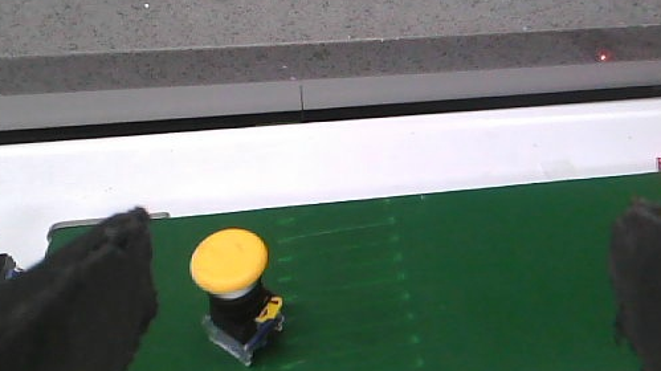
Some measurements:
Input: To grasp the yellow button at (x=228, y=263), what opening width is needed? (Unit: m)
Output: 0.038
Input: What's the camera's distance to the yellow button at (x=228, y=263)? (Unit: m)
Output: 0.333
